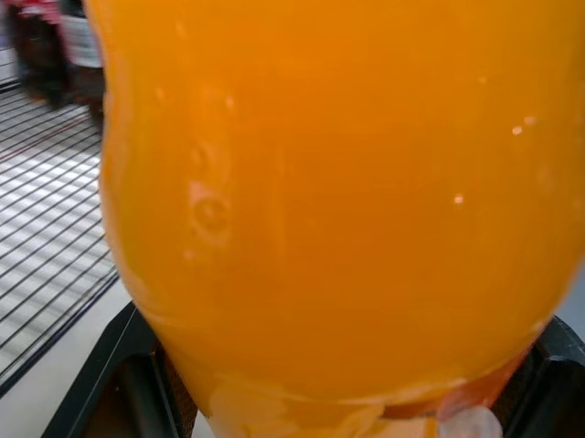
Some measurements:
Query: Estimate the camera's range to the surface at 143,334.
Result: 6.3 centimeters.
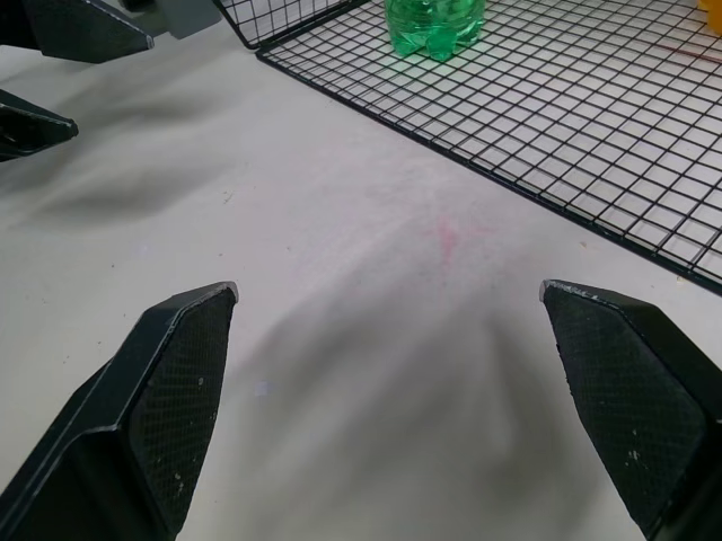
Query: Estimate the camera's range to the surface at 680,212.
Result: 17.1 centimeters.
